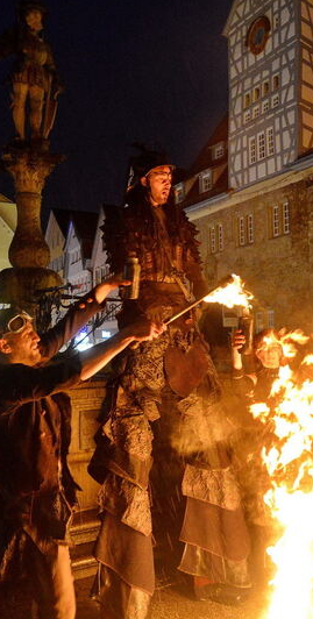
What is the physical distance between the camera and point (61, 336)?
3.36 metres

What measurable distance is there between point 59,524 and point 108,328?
119 feet

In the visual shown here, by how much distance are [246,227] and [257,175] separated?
2481 millimetres

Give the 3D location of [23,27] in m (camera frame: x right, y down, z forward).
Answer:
(-1.40, -2.99, 7.02)

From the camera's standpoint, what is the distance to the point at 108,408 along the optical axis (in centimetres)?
416

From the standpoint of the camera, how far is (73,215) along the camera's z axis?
1890 inches

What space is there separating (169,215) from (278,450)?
1.99 meters

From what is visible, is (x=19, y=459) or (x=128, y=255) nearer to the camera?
(x=19, y=459)

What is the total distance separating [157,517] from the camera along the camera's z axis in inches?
188

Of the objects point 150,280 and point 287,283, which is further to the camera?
point 287,283

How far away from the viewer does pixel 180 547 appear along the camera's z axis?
15.1ft

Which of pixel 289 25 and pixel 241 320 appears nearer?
pixel 241 320

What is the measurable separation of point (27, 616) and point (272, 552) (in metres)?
1.67

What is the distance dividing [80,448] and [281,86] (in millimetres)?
21435

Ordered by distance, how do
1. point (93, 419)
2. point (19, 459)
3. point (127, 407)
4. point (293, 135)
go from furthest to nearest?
point (293, 135) > point (93, 419) > point (127, 407) > point (19, 459)

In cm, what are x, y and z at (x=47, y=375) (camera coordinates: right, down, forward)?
(-46, 28, 277)

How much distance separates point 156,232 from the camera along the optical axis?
178 inches

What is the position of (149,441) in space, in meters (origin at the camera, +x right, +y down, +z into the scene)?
(-0.04, 0.84, 4.14)

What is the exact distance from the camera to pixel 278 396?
17.4 ft

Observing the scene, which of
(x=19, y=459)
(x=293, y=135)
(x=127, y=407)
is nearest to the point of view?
(x=19, y=459)

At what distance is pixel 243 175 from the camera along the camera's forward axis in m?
26.9

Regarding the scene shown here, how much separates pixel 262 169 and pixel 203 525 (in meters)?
22.9

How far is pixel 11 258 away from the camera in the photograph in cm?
690
